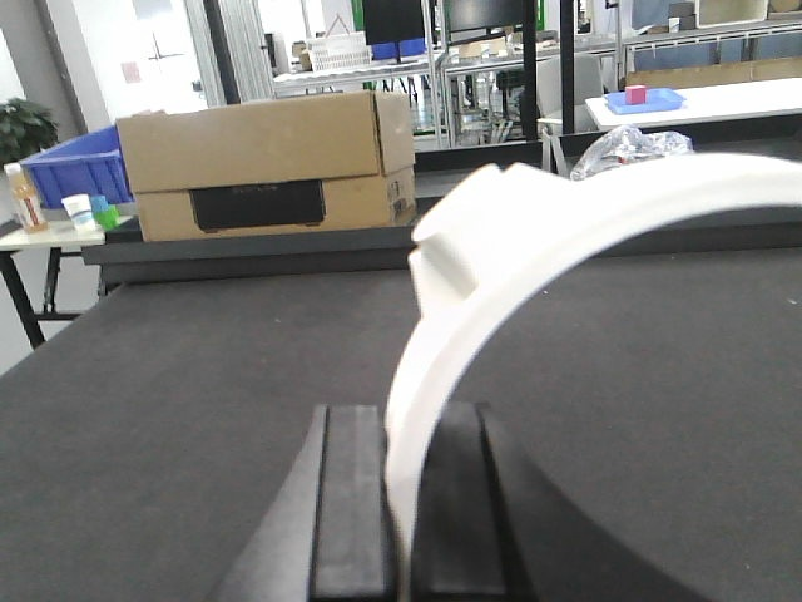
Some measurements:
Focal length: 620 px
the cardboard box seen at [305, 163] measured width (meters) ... 0.21
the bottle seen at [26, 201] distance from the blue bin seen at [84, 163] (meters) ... 0.18
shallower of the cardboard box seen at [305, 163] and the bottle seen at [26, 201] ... cardboard box
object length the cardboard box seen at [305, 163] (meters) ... 0.50
